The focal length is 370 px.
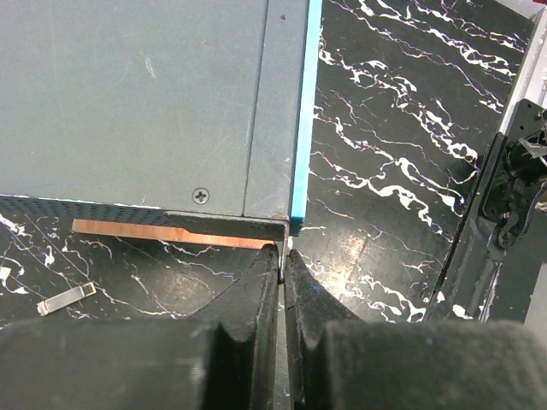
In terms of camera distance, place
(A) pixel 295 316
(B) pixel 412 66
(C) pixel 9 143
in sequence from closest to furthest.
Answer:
(A) pixel 295 316 → (C) pixel 9 143 → (B) pixel 412 66

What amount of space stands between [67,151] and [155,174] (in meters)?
0.030

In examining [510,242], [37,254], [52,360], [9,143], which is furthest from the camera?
[510,242]

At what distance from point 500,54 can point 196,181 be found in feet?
1.999

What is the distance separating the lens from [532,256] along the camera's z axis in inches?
18.84

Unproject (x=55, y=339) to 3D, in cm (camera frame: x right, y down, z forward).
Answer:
(-1.9, 1.2, 3.3)

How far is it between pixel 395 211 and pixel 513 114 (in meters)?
0.245

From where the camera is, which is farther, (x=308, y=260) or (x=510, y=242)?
(x=510, y=242)

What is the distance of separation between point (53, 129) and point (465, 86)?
55.6 centimetres

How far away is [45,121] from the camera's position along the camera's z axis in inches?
4.97

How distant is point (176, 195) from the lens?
12.1 cm

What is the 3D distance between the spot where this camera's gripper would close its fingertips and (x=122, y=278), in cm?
31.8

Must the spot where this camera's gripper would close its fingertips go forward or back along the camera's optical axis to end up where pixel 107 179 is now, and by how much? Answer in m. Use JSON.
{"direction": "back", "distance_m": 0.028}

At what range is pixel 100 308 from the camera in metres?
0.402

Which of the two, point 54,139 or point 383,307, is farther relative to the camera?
point 383,307

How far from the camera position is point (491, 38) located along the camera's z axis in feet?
1.817

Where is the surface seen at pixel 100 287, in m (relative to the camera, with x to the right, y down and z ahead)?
(-0.188, 0.090, 0.407)

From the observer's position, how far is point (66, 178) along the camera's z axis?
0.122m

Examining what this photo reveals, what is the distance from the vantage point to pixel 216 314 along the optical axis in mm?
80

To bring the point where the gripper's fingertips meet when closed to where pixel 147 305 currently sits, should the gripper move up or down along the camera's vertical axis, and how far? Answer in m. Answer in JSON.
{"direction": "down", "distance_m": 0.091}

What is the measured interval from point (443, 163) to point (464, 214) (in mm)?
75

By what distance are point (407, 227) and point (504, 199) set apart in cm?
14.6

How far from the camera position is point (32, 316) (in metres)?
0.393

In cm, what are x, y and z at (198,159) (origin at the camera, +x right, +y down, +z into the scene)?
(-2.5, -1.5, 12.3)

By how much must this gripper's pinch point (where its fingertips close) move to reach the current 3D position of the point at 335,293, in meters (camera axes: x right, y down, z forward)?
(0.071, 0.086, 0.287)

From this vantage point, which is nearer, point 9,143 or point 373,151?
point 9,143

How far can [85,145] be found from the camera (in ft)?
0.407
